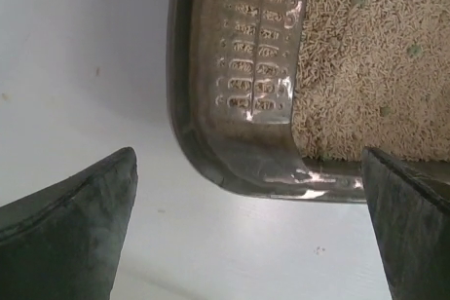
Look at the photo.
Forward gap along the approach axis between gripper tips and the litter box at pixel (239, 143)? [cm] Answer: Close to 4.1 cm.
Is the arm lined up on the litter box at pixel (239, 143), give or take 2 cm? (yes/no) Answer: no
